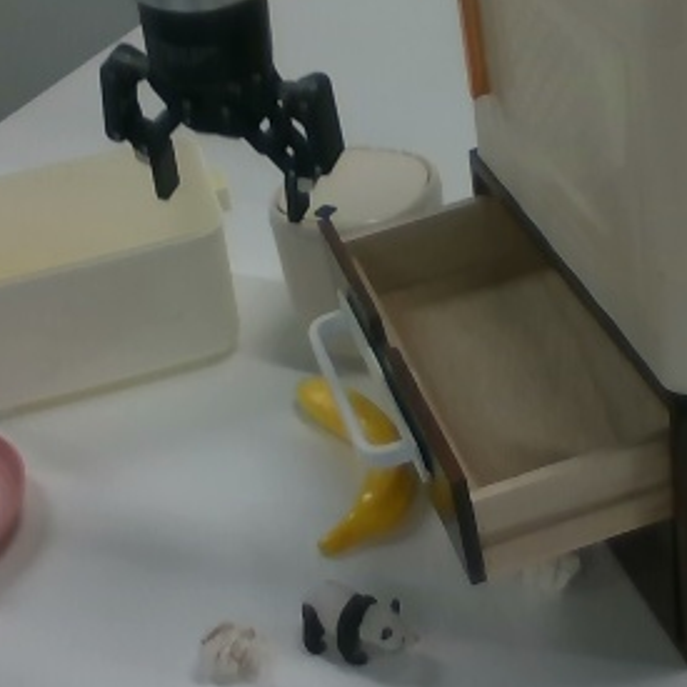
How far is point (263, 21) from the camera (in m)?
0.879
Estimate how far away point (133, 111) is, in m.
0.968
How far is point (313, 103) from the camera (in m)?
0.895
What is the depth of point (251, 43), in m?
0.875
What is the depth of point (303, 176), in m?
0.942
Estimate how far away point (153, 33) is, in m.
0.868
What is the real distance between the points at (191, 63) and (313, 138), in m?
0.088
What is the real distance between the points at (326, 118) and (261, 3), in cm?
8.3
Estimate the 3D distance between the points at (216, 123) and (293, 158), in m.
0.052
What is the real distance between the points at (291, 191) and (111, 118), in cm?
12.2
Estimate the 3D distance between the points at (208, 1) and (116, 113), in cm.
14.1
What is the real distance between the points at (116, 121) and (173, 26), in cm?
11.7
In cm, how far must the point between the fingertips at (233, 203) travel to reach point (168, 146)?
5.5
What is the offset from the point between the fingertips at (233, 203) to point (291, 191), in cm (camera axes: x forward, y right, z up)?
-3.8, 4.0, 0.5
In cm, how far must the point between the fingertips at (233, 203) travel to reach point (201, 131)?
6.5
